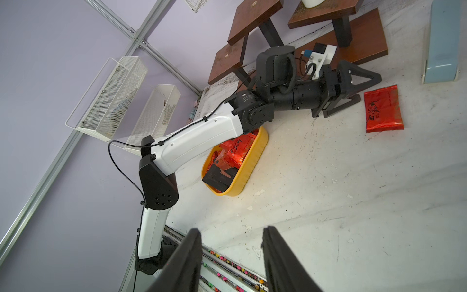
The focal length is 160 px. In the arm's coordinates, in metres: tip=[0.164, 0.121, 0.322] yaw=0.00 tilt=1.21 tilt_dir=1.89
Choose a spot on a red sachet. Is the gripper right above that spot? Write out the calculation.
Red sachet: at (381, 99)
Going straight down, the gripper lands at: (346, 260)
Gap right in the image ≈ 0.161 m
Gap up in the image ≈ 0.254 m
Image right, in the arm's axes = (cos(yaw), sin(yaw)) = (cos(0.00), sin(0.00)) = (1.000, 0.000)
Image up, in the arm's axes = (-sin(yaw), cos(yaw)) = (0.000, 1.000)
Move = gap right · image right + gap up · image up = 0.161 · (1.000, 0.000) + 0.254 · (0.000, 1.000) = (0.161, 0.254) m
New position = tip + move = (0.164, 0.121) + (0.161, 0.254) = (0.325, 0.375) m
Length of the move = √(0.161² + 0.254²) = 0.301 m
Lined up (within 0.02 m)? 0.301 ≥ 0.02, so no
